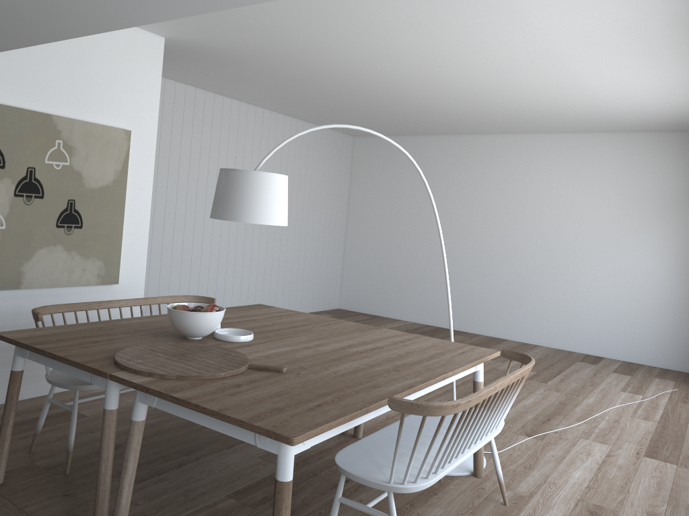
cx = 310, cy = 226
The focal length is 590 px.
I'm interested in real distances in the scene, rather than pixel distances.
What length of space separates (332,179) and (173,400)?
733 cm

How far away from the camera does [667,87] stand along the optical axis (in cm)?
521

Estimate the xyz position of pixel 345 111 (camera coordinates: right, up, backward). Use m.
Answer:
(0.45, 1.47, -7.64)

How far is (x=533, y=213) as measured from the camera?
8.05 meters

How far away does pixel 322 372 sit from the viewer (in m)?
2.69

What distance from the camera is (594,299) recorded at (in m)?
7.57

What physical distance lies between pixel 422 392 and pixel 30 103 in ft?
10.5

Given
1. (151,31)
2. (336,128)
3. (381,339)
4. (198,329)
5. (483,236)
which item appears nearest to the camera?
(198,329)

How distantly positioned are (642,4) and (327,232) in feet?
20.5

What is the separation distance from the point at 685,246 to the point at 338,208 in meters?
4.74

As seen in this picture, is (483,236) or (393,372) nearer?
(393,372)

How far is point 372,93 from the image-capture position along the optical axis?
21.0 feet

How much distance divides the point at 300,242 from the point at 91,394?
4.71 m

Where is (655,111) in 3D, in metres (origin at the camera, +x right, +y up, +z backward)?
(3.59, 1.19, -6.20)

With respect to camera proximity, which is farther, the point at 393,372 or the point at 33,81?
the point at 33,81

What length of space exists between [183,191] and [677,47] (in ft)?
16.1

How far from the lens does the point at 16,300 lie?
4.10m

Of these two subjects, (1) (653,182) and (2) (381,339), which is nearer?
(2) (381,339)

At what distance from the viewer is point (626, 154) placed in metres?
7.43

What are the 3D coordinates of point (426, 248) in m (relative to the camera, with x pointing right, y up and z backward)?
(1.75, -0.33, -8.93)

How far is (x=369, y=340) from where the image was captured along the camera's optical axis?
3498mm

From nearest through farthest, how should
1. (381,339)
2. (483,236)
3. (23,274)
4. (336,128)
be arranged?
(381,339) → (23,274) → (483,236) → (336,128)

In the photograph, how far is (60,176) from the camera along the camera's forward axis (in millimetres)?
4231
